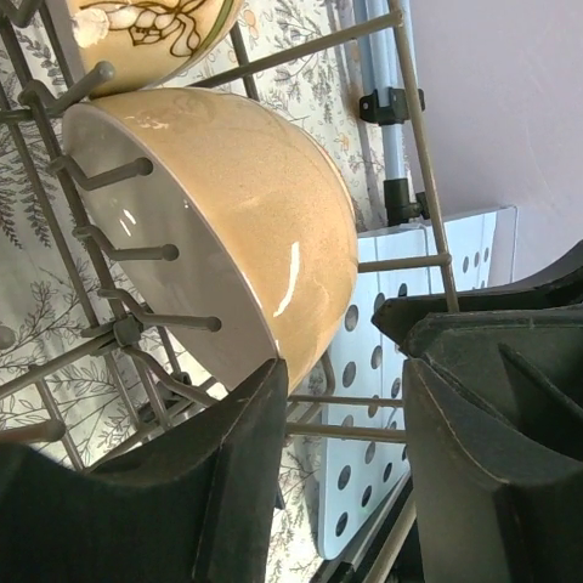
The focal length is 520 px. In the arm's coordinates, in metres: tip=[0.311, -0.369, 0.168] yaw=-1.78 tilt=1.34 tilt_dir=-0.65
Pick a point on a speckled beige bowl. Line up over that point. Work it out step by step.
Speckled beige bowl: pixel (242, 199)
Spot straight below the gripper: (220, 368)
Error right in the picture ≈ -0.032 m (as if seen from straight overhead; perspective puts the point's pixel right of the landing spot)
Error up in the picture ≈ 0.040 m
Picture right, in the arm's axes = (cos(yaw), sin(yaw)) = (cos(-1.78), sin(-1.78)) = (-0.208, -0.978)
Picture up, in the arm's axes = (-sin(yaw), cos(yaw)) = (0.978, -0.208)
Move = error right · picture right + error up · picture up = -0.032 · (-0.208, -0.978) + 0.040 · (0.978, -0.208) = (0.046, 0.023) m
New position = tip + move = (0.311, -0.369) + (0.046, 0.023) = (0.357, -0.346) m
Length of the move = √(0.046² + 0.023²) = 0.051 m
Lined up to begin with (within 0.02 m)? 0.051 ≥ 0.02, so no
